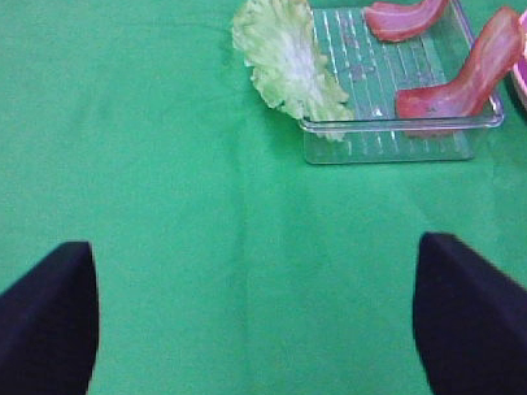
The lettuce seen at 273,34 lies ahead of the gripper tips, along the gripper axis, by 0.330 meters.
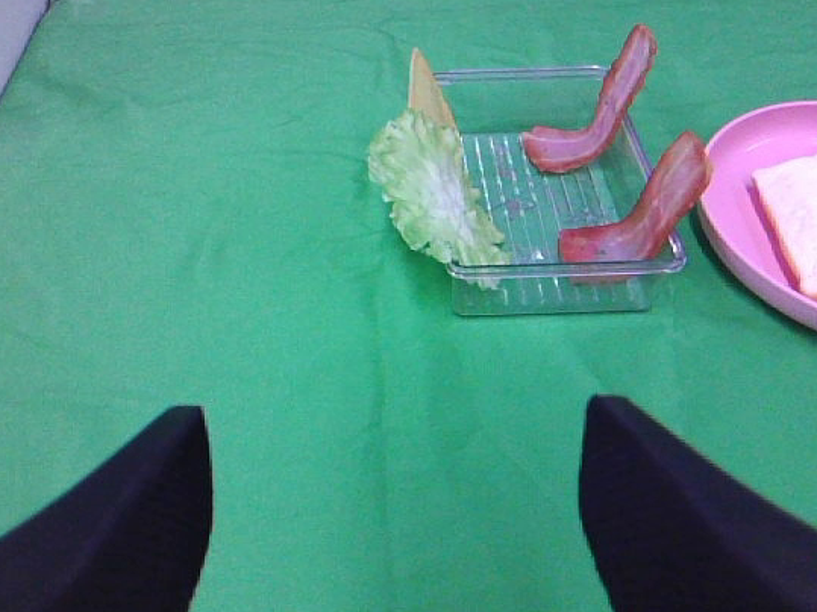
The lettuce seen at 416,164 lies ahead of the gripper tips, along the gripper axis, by 0.330 meters.
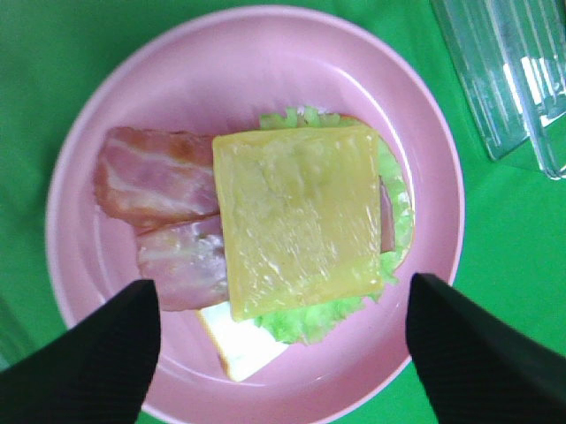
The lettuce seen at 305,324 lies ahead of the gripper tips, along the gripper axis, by 0.088 meters.
